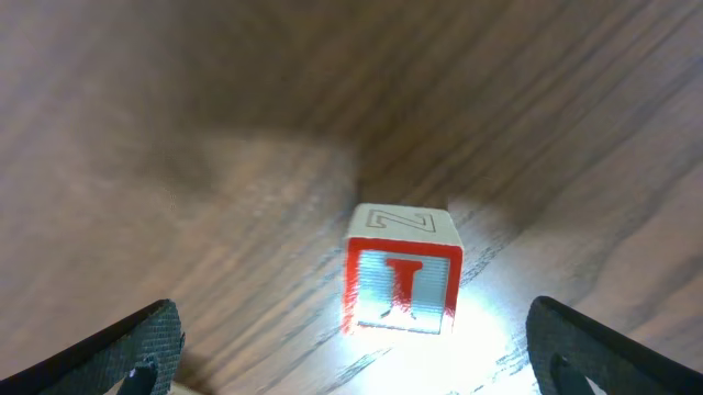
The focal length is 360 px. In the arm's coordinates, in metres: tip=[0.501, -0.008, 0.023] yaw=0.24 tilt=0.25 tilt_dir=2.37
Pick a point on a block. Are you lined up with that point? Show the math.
Block: at (403, 241)
Spot straight below the gripper: (347, 324)
Error right in the image ≈ 0.013 m
Error up in the image ≈ 0.025 m
Image right, in the arm's axes = (cos(yaw), sin(yaw)) = (cos(0.24), sin(0.24)) = (0.971, 0.238)
Image up, in the arm's axes = (-sin(yaw), cos(yaw)) = (-0.238, 0.971)
Move = error right × image right + error up × image up = 0.013 × (0.971, 0.238) + 0.025 × (-0.238, 0.971) = (0.007, 0.027) m
Target = tip + move = (0.501, -0.008) + (0.007, 0.027) = (0.508, 0.019) m
Distance to move = √(0.007² + 0.027²) = 0.028 m
Lined up (within 0.02 m)? 0.028 ≥ 0.02, so no
